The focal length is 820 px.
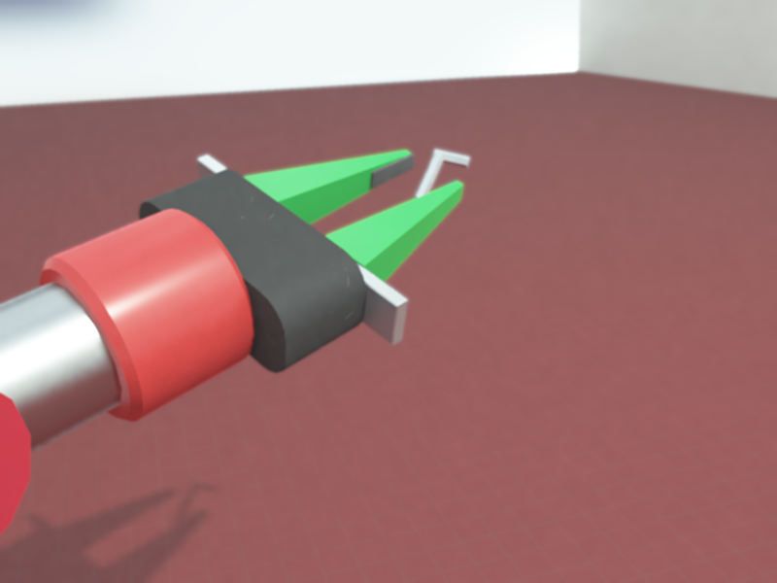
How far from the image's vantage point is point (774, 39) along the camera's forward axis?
3.15 m

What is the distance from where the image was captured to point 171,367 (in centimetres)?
27.6

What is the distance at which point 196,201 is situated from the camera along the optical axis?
32.4 cm

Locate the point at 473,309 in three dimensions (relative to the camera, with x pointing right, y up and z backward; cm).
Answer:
(11.8, -2.5, -113.3)

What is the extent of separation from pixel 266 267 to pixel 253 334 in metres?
0.03

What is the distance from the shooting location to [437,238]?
146.9cm

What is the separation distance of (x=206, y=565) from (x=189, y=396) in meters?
0.30

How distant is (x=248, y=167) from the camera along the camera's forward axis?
2.15 meters

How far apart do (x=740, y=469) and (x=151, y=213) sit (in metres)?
0.61

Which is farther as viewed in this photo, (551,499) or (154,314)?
(551,499)

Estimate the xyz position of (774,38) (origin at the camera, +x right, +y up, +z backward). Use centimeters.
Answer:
(149.2, 97.7, -314.9)

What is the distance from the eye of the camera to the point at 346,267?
30.5 centimetres

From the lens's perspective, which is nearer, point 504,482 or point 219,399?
point 504,482

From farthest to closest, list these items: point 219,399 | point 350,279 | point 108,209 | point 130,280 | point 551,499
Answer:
1. point 108,209
2. point 219,399
3. point 551,499
4. point 350,279
5. point 130,280

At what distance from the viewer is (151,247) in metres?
0.28

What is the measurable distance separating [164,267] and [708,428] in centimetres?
67.6

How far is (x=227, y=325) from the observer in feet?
0.94

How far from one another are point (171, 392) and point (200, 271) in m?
0.04

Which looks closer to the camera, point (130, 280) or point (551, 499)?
point (130, 280)

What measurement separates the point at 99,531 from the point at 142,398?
18.30 inches

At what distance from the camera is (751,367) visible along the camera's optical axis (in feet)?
3.06

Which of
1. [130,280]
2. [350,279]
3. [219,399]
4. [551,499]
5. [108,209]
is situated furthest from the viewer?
[108,209]

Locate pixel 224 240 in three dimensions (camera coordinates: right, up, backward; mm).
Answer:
(-62, 19, -307)
